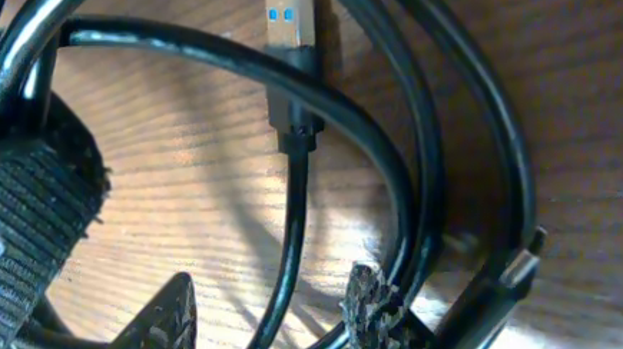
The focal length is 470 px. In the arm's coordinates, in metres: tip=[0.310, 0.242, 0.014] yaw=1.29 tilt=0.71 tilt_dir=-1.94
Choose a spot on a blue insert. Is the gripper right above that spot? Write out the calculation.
Blue insert: at (287, 16)
Where the gripper would land: (299, 286)
Error right in the picture ~ -0.008 m
Error up in the picture ~ 0.058 m
Picture right, in the arm's axes = (cos(yaw), sin(yaw)) = (cos(1.29), sin(1.29)) = (0.277, 0.961)
Picture up, in the arm's axes = (-sin(yaw), cos(yaw)) = (-0.961, 0.277)
Move = error right * picture right + error up * picture up = -0.008 * (0.277, 0.961) + 0.058 * (-0.961, 0.277) = (-0.058, 0.008) m
Target = tip + move = (0.310, 0.242) + (-0.058, 0.008) = (0.252, 0.250) m
Distance to move = sqrt((-0.058)**2 + 0.008**2) = 0.059 m
Lined up (within 0.02 m)? 0.059 >= 0.02, so no
